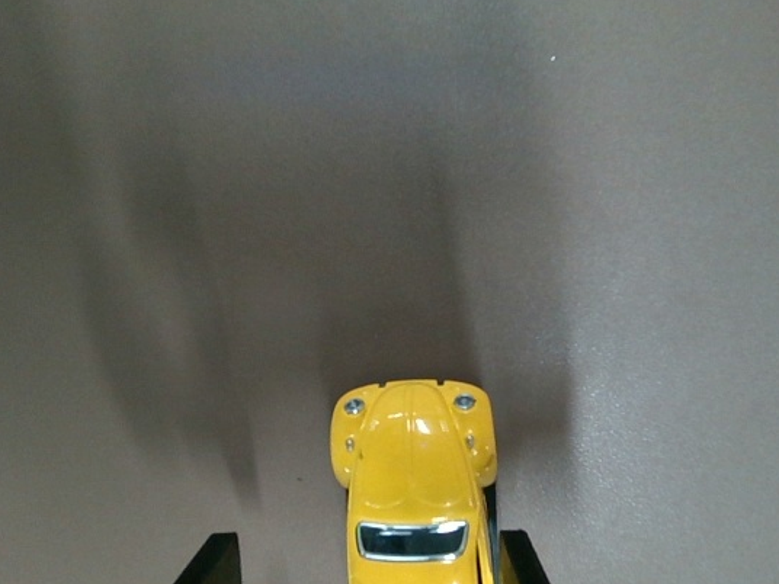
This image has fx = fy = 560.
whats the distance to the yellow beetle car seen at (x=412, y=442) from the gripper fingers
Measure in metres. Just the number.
0.043

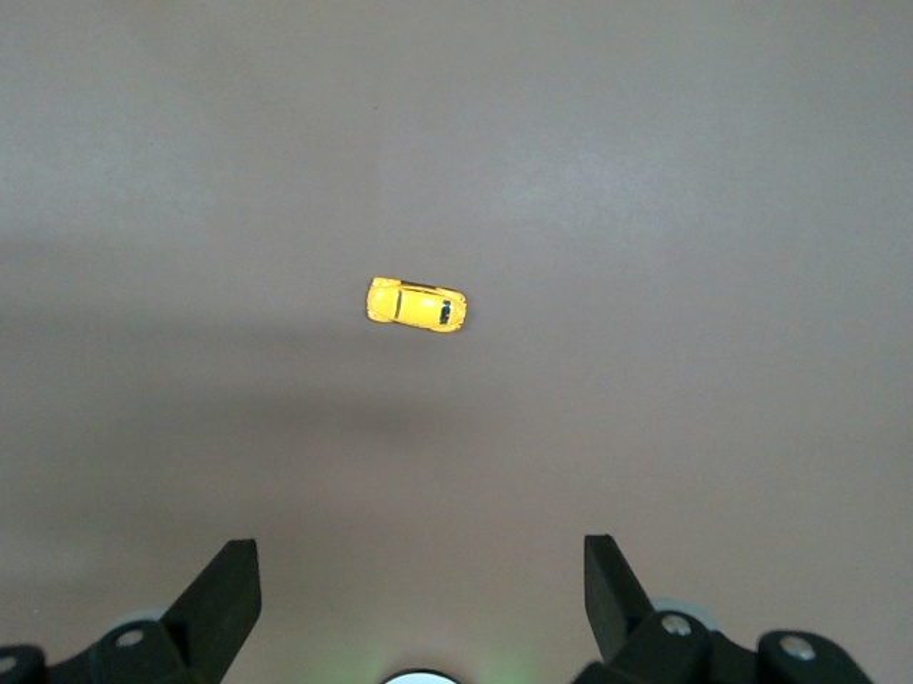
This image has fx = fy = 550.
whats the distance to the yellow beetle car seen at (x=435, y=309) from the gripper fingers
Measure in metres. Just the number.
0.421

